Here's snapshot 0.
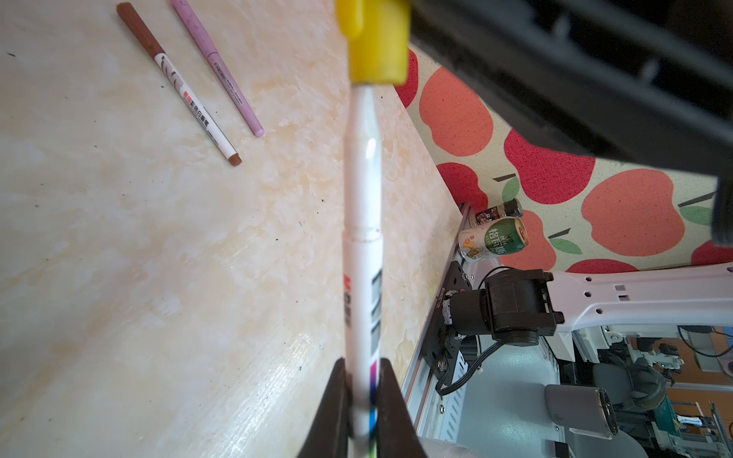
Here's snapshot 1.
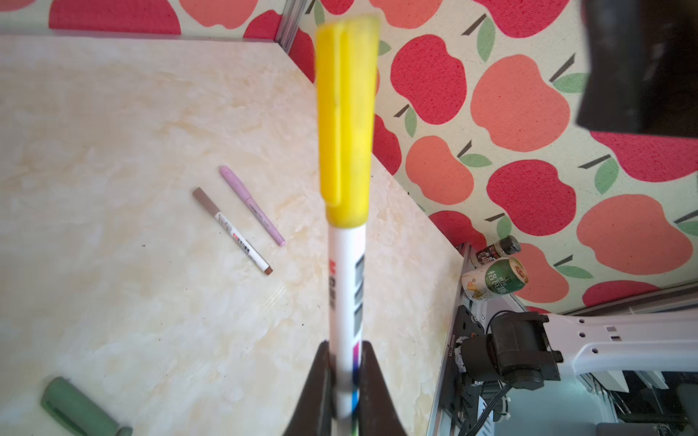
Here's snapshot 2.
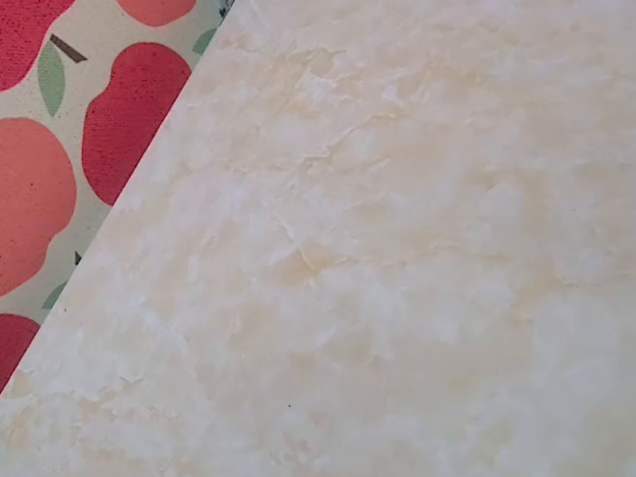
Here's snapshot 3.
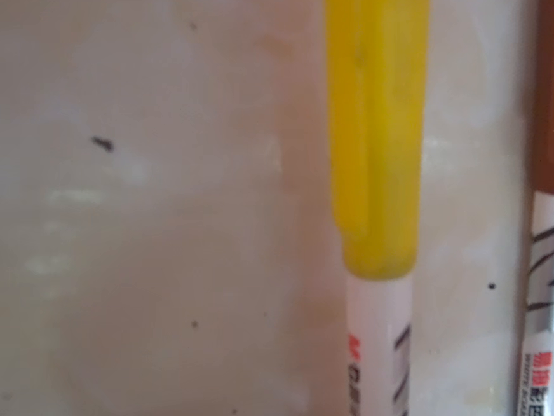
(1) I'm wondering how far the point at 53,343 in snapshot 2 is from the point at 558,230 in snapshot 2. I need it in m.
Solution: Just about 0.442 metres.
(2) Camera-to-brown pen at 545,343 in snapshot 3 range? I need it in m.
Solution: Its depth is about 0.080 metres.
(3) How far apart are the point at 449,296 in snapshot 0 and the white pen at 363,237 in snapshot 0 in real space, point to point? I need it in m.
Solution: Roughly 0.397 metres.
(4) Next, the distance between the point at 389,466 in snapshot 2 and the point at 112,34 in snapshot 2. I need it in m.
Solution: Roughly 0.516 metres.
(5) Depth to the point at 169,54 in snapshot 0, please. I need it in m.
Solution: About 0.229 metres from the camera.
